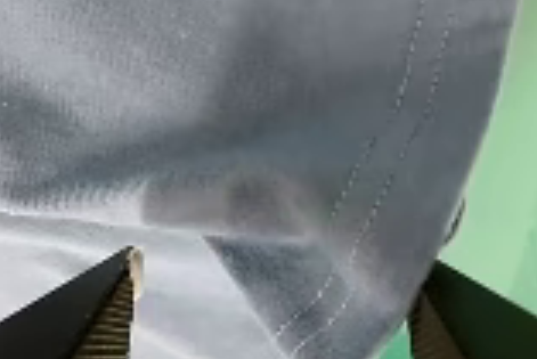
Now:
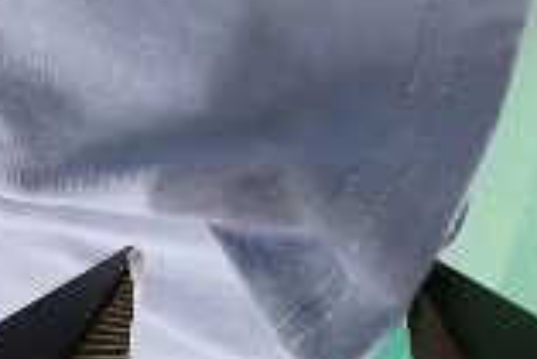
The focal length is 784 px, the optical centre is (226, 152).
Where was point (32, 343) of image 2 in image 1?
on the gripper
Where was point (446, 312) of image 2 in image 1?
on the gripper
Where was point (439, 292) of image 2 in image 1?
on the gripper
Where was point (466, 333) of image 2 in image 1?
on the gripper
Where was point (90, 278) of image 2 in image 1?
on the gripper
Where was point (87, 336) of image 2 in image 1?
on the gripper
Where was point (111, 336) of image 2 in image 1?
on the gripper
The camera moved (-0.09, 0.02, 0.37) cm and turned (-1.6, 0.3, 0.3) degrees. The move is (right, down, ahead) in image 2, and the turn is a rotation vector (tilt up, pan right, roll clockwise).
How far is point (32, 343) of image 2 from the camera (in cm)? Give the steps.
Same point in image 1: it moves with the camera, so can't triangulate
Depth ~ 12.0 cm
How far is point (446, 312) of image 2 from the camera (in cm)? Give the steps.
Same point in image 1: it moves with the camera, so can't triangulate
Depth ~ 13.4 cm
